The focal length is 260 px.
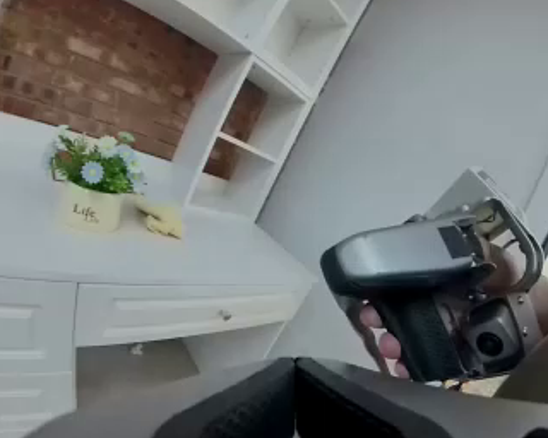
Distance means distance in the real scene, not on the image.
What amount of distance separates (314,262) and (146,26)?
110.7 cm

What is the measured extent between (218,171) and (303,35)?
699 mm

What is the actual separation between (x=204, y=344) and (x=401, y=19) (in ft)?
5.865

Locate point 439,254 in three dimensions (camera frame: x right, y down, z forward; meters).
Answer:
(0.083, 0.017, 0.114)

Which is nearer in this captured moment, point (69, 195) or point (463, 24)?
point (69, 195)

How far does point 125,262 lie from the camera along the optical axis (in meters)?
0.413

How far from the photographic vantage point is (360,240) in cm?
11.6

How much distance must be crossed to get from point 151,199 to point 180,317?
15.46 inches

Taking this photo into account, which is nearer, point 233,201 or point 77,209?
point 77,209

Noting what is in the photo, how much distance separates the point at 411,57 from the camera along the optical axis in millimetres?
925

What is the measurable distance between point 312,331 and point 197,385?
103.5 centimetres

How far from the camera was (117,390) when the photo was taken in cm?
83.3

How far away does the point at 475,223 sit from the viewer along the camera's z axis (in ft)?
0.448

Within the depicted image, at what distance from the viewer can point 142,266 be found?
1.416ft

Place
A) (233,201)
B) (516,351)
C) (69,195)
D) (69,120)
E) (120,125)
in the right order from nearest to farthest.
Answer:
(516,351), (69,195), (69,120), (120,125), (233,201)

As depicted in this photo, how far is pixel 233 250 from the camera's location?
68.8 cm

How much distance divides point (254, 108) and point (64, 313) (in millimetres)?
1063

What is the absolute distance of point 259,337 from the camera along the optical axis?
0.920 m

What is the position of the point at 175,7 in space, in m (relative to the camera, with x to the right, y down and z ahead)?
(-0.261, -0.548, 0.552)

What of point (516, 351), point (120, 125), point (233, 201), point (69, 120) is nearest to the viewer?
point (516, 351)

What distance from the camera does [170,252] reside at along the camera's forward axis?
51.9cm

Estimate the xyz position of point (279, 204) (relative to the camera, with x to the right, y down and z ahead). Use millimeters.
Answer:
(29, -73, 1272)
